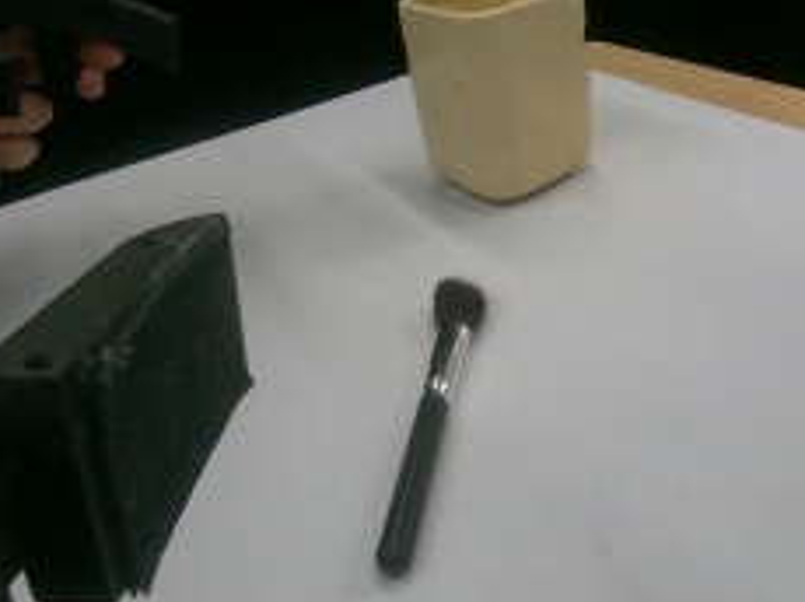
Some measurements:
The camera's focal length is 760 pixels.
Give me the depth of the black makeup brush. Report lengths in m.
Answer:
Approx. 0.338 m
